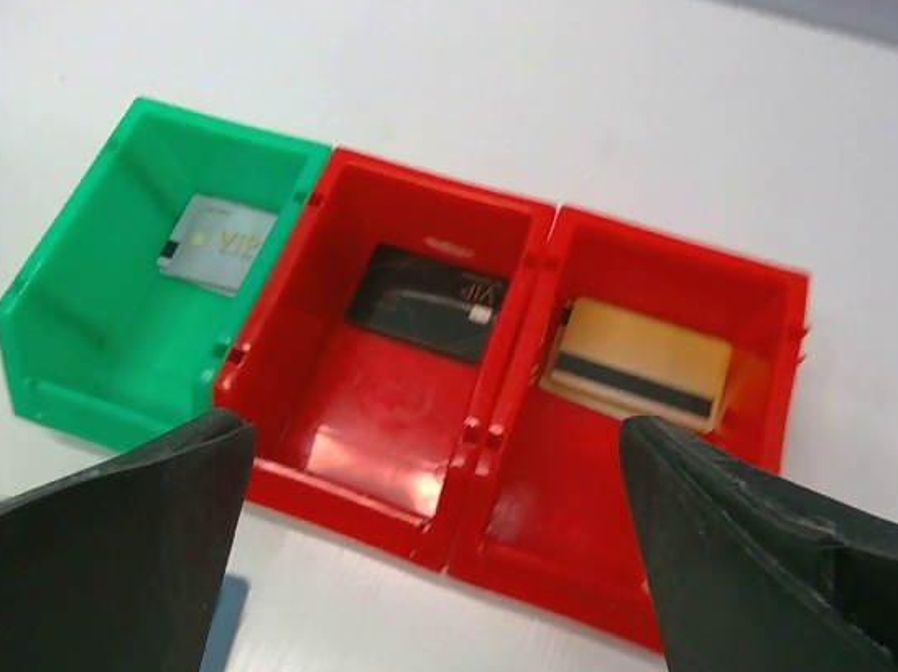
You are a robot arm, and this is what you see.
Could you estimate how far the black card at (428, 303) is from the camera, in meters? 0.375 meters.
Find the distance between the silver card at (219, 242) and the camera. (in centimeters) Somewhere near 39.4 centimeters.
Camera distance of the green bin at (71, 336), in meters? Depth: 0.345 meters.
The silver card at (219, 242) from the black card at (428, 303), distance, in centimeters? I get 13.5 centimeters.
